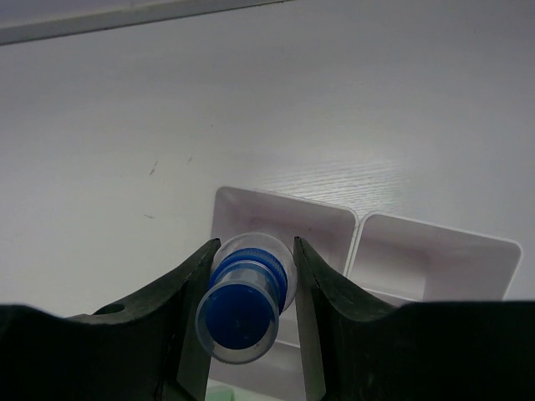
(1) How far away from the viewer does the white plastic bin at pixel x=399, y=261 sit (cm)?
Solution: 32 cm.
